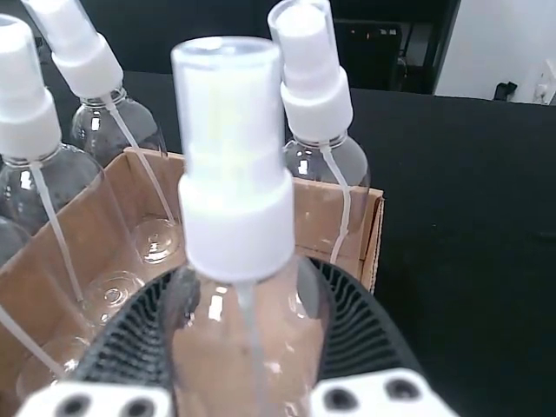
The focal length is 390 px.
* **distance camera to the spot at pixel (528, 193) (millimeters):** 260
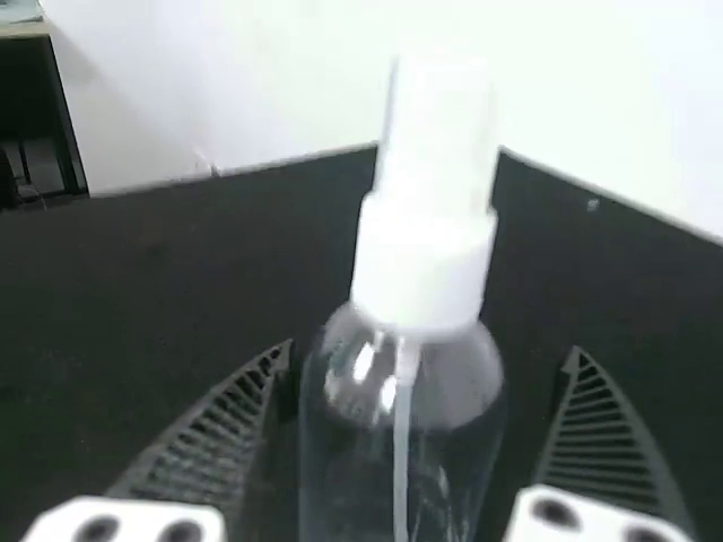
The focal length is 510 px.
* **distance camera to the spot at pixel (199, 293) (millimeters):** 255
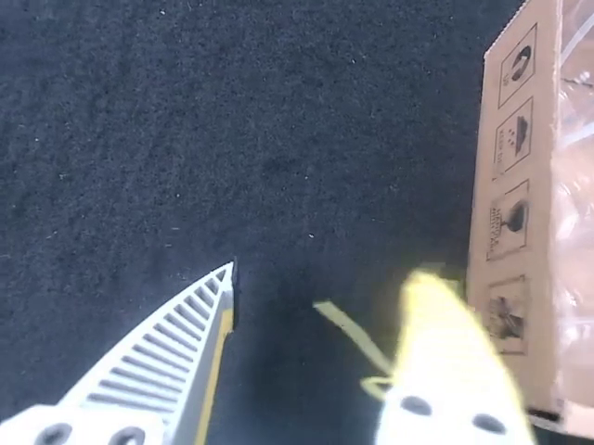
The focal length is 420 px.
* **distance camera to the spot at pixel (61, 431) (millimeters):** 70
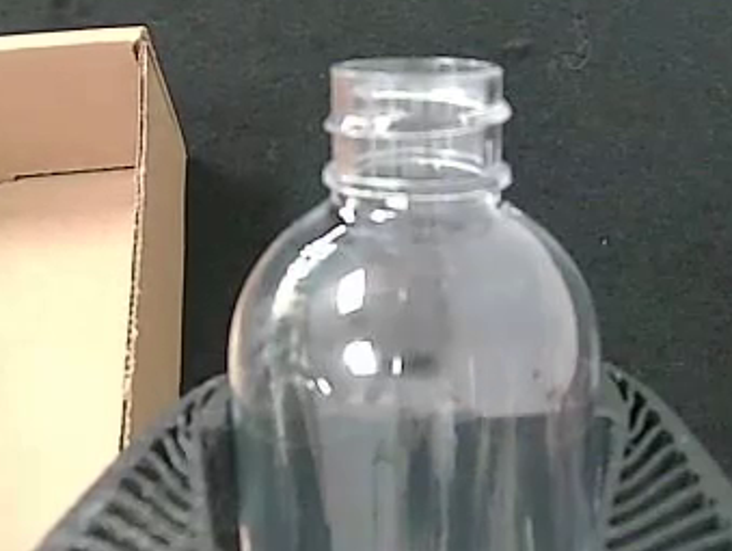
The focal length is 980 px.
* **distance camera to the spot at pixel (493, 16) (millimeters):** 310
